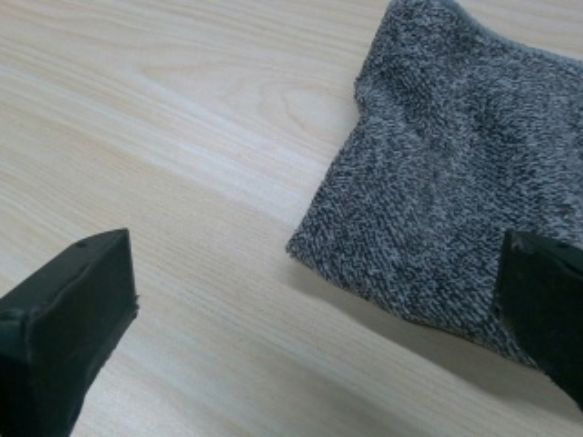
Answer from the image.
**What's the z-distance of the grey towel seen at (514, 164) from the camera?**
151 millimetres

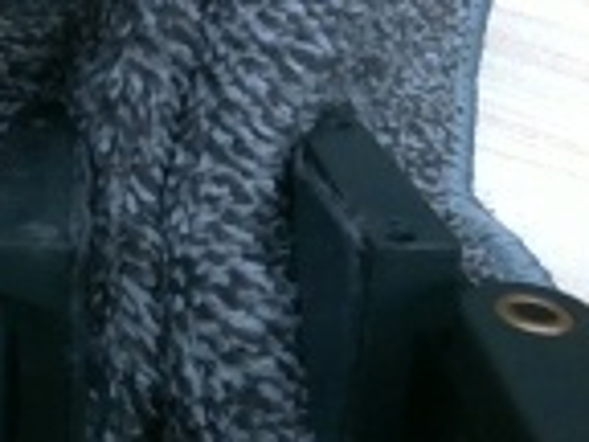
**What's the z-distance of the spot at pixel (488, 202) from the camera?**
206 millimetres

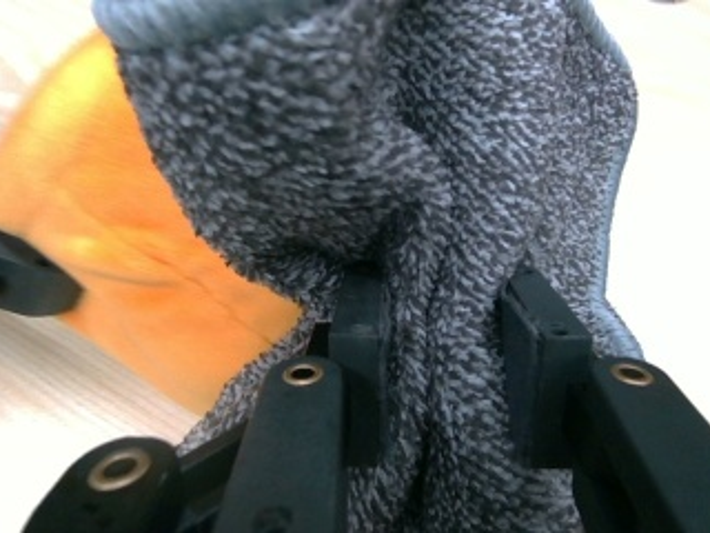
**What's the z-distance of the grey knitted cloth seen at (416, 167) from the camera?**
81 millimetres

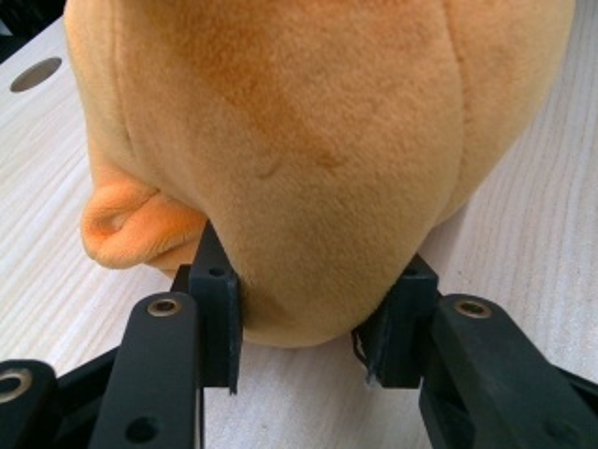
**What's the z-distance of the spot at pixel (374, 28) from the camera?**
66 millimetres

